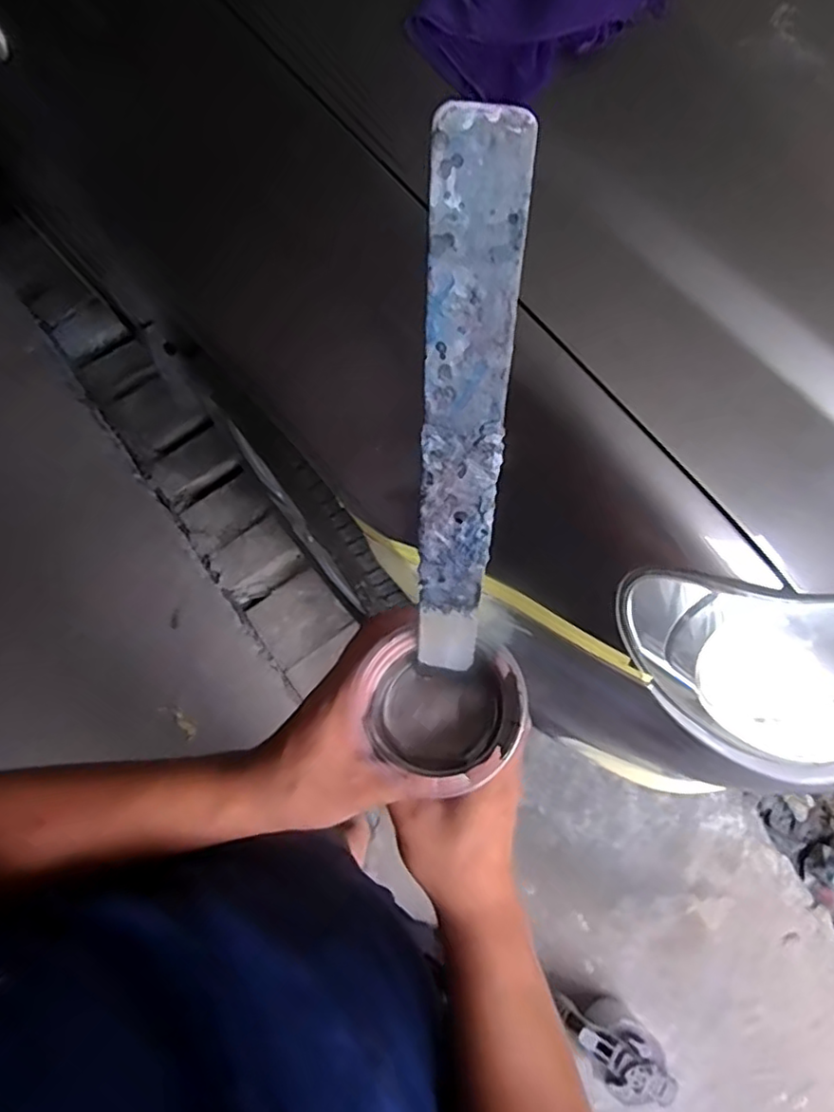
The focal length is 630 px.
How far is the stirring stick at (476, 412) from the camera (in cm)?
27.1
